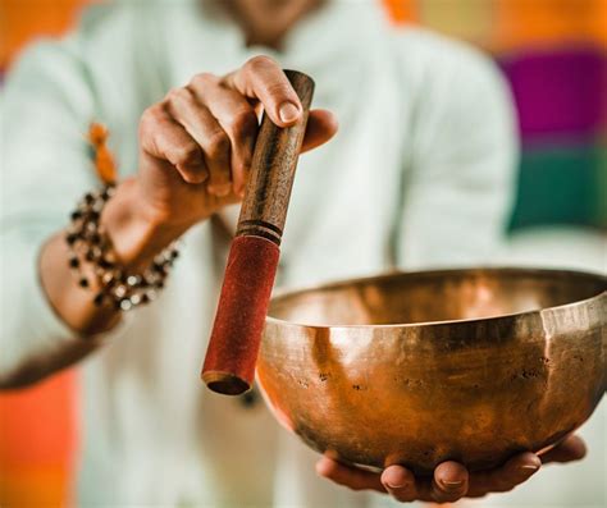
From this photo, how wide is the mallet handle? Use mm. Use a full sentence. The real width of the mallet handle is roughly 24 millimeters.
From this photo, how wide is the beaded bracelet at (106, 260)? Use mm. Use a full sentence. The real width of the beaded bracelet at (106, 260) is roughly 75 millimeters.
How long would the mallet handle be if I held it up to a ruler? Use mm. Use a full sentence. In the real world, the longest dimension of the mallet handle is about 91 millimeters.
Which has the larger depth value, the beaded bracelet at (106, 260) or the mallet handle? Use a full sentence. Depth comparison of the beaded bracelet at (106, 260) and the mallet handle: the farther is the beaded bracelet.
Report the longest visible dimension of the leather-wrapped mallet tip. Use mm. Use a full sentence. At its longest, the leather-wrapped mallet tip measures roughly 80 millimeters.
